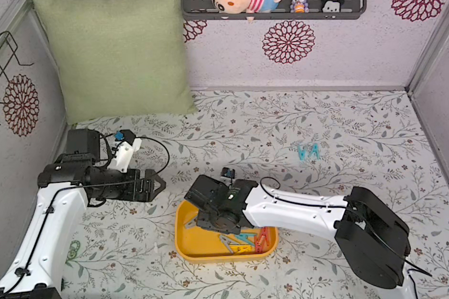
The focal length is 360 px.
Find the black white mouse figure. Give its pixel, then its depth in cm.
(329, 5), 93.7 cm
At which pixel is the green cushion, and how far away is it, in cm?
(121, 53), 98.5 cm
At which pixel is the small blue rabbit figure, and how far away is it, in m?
(299, 3), 0.921 m
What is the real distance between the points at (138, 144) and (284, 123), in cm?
53.3
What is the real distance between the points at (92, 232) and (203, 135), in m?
0.418
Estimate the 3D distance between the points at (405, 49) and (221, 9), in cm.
66.5
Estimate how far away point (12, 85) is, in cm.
93.8
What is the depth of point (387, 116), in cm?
117.2
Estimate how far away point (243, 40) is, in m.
1.149
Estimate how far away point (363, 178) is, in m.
1.024
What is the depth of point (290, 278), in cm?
84.8
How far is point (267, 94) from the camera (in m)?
1.237
